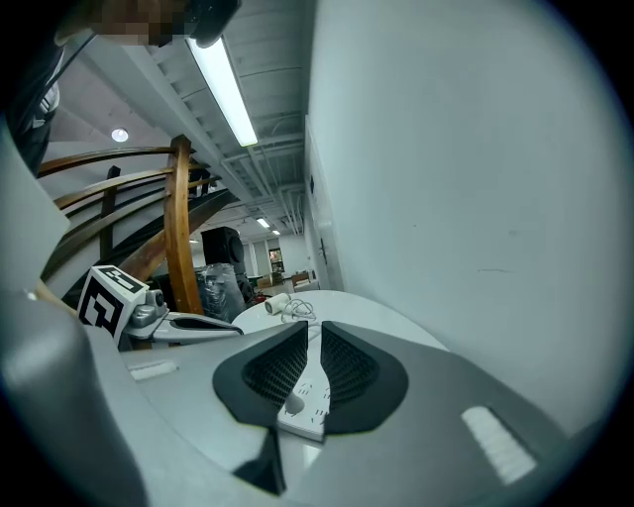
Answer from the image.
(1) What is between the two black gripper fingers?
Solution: A white power strip
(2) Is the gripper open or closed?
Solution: Nearly closed, with a narrow gap
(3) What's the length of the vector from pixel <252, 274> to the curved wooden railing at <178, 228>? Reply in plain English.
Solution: Measured in 3D, the distance from pixel <252, 274> to the curved wooden railing at <178, 228> is 9.6 feet.
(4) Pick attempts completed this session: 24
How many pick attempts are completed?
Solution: 24 pick attempts have been completed this session.
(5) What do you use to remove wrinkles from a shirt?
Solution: An iron or a steamer
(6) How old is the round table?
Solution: I can't tell the table's age from the photo.
